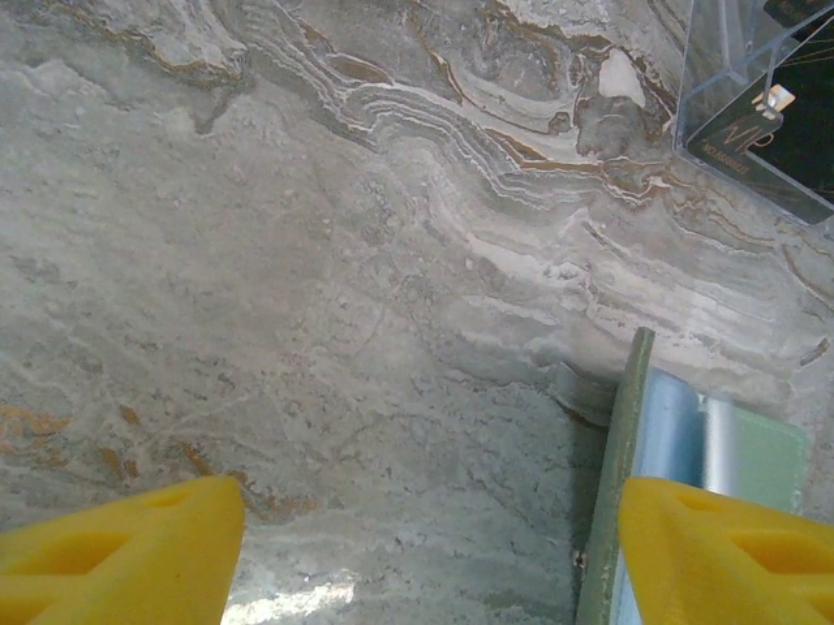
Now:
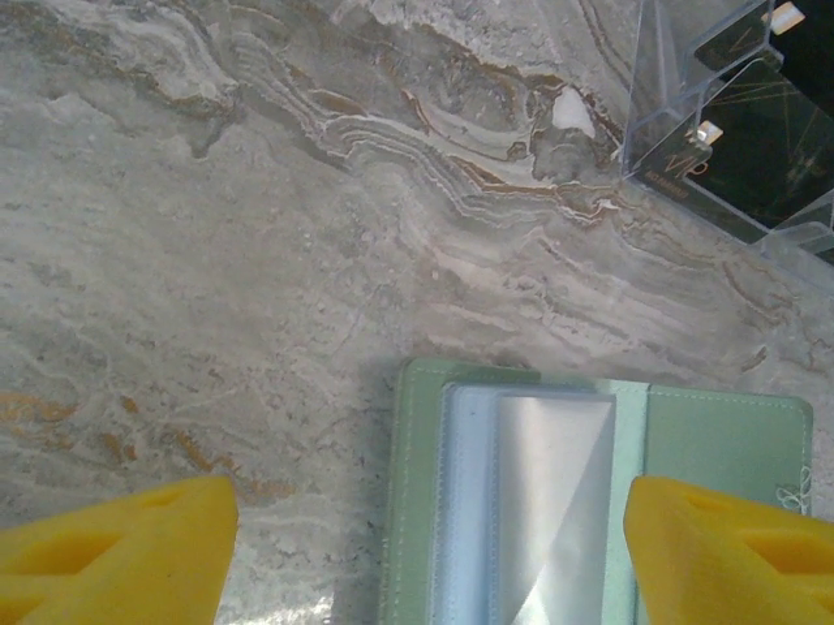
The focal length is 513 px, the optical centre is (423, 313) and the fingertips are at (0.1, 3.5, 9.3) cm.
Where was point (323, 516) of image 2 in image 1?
[347, 533]
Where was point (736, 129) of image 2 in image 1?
[811, 94]
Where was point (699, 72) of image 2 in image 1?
[769, 28]
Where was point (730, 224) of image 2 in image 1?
[792, 202]
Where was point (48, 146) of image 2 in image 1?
[30, 122]
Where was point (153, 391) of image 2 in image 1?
[155, 399]
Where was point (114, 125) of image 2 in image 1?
[104, 97]
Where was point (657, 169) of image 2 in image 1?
[715, 142]
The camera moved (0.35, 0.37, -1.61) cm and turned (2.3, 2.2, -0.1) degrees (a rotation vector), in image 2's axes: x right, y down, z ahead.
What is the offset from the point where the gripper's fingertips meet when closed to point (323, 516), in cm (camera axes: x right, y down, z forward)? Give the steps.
In image 1: (347, 533)
Lens distortion: small
Without the rotation = (347, 533) rotated by (-2.3, -2.2, 0.1) degrees = (325, 559)
Disparity in y = 559 - 516 = 43 px
Pixels from centre = 559 - 313 = 246 px
Depth = (focal length * move down - pixels from centre * move ahead) / disparity = (513 * 0.37 - 246 * (-1.61)) / 43 = (189.81 - (-396.06)) / 43 = 585.87 / 43 = 13.6 cm
Right of the camera = (x - centre x) * depth / focal length = (323 - 423) * 13.6 / 513 = -2.7 cm
Down from the camera = (y - centre y) * depth / focal length = (516 - 313) * 13.6 / 513 = 5.4 cm
From the fingertips = (right, down, depth) - fingertips = (-2.7, 5.4, 13.6) - (0.1, 3.5, 9.3) = (-2.8, 1.9, 4.3) cm
Between the fingers? no
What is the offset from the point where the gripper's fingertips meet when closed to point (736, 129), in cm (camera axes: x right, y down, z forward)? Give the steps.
In image 1: (811, 94)
Lens distortion: small
Without the rotation = (811, 94) rotated by (-2.3, -2.2, 0.1) degrees = (775, 124)
Disparity in x = 775 - 736 = 39 px
Pixels from centre = 775 - 423 = 352 px
Depth = (focal length * move right - pixels from centre * move ahead) / disparity = (513 * 0.35 - 352 * (-1.61)) / 39 = (179.55 - (-566.72)) / 39 = 746.27 / 39 = 19.1 cm
Right of the camera: about 11.8 cm
Down from the camera: about -7.0 cm
From the fingertips = (right, down, depth) - fingertips = (11.8, -7.0, 19.1) - (0.1, 3.5, 9.3) = (11.7, -10.5, 9.8) cm
Between the fingers? no
